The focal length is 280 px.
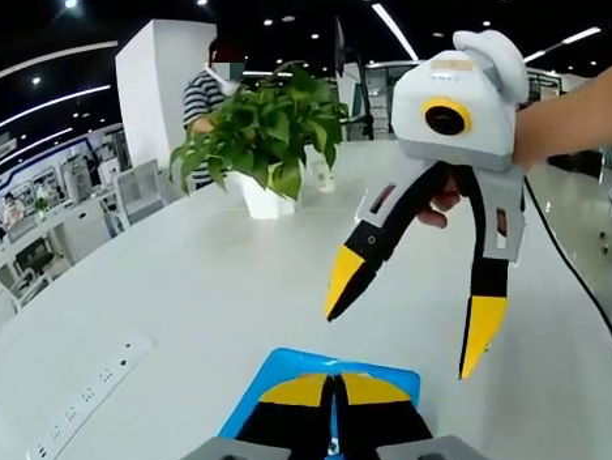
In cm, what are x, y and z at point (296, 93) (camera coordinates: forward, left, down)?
(53.5, 2.4, -28.9)

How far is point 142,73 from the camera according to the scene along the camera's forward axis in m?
2.415

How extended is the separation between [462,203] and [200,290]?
1.864ft

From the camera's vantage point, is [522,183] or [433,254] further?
[433,254]

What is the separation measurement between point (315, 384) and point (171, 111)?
3231mm

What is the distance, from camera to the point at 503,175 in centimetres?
13.8

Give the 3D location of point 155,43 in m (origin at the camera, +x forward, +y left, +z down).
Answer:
(2.223, 1.725, -2.095)

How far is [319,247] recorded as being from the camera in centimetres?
47.5

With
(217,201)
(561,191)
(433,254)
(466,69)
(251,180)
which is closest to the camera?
(466,69)

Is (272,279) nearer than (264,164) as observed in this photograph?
Yes

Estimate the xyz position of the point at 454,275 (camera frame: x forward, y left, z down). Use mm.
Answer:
(336, -204, 60)

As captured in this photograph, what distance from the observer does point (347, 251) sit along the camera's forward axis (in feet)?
0.594

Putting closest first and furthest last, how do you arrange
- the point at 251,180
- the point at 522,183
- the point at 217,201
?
the point at 522,183 < the point at 251,180 < the point at 217,201

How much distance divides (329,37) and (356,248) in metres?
5.463

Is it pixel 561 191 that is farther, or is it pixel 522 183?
pixel 561 191

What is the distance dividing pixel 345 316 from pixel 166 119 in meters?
3.046

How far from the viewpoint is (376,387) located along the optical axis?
0.286 ft

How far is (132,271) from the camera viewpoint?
0.521m

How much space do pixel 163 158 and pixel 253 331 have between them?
119.18 inches

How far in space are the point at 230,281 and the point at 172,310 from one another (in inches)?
4.10

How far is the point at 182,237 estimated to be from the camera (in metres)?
0.641

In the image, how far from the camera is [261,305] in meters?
0.357

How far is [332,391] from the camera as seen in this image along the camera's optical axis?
0.320 feet
